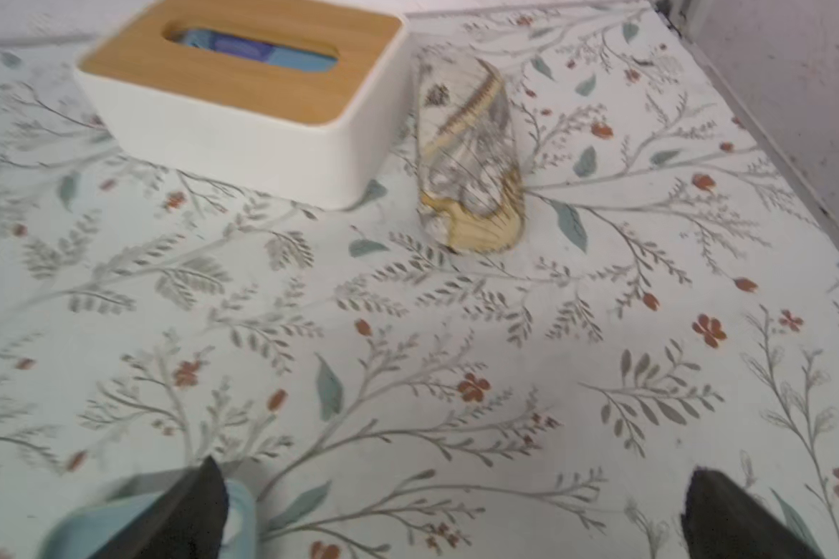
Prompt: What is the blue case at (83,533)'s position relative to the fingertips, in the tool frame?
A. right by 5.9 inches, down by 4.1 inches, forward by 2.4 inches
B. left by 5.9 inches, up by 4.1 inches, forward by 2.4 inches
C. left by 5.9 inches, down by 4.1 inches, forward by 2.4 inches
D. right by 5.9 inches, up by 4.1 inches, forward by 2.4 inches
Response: C

